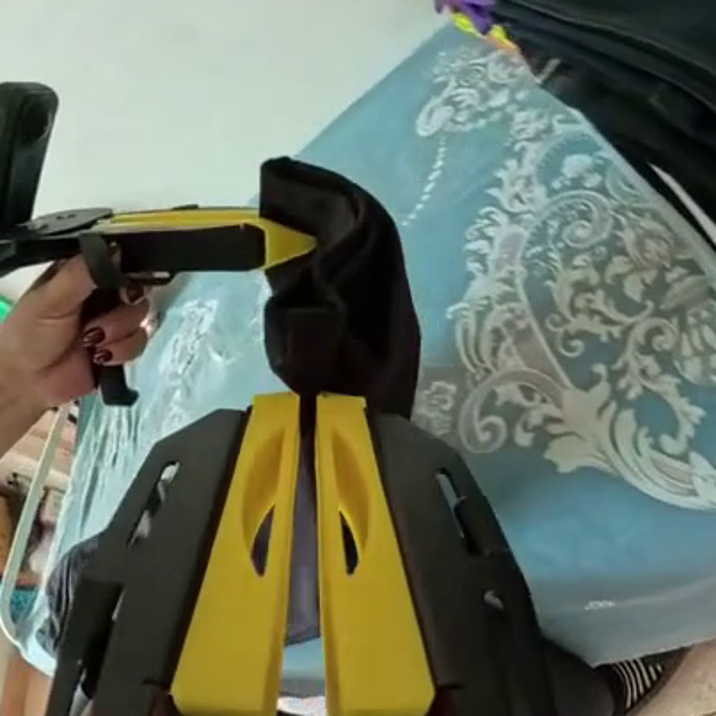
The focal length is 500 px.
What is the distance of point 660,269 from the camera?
16.01 inches

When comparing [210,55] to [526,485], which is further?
[210,55]

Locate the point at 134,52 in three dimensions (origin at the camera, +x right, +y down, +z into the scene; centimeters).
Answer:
(-52.9, -77.1, 103.3)

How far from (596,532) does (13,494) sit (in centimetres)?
336.7

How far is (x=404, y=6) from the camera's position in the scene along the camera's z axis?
99.9cm

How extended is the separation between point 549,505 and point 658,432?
105 millimetres

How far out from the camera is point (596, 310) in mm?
438

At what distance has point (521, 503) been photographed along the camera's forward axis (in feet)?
1.314

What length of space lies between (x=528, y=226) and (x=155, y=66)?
1041 mm

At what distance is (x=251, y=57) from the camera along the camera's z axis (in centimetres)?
108.5

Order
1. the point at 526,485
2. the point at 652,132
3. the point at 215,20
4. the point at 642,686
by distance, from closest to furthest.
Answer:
the point at 652,132 → the point at 526,485 → the point at 642,686 → the point at 215,20

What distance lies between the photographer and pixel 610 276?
443mm

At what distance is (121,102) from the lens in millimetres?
1137

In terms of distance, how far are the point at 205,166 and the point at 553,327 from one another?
3.837 ft

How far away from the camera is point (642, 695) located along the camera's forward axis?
67.4cm

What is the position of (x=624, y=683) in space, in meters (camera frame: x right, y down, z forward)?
(0.473, 0.535, 0.673)

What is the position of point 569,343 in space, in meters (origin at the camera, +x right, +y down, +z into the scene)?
(0.196, -0.016, 0.442)

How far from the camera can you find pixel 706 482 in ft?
1.034

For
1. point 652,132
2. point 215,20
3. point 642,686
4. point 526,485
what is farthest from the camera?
point 215,20

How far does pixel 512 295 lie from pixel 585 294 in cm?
8.5

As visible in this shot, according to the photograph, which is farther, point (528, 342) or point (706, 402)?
point (528, 342)

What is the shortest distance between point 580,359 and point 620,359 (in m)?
0.039

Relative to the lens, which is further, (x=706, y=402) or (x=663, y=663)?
(x=663, y=663)
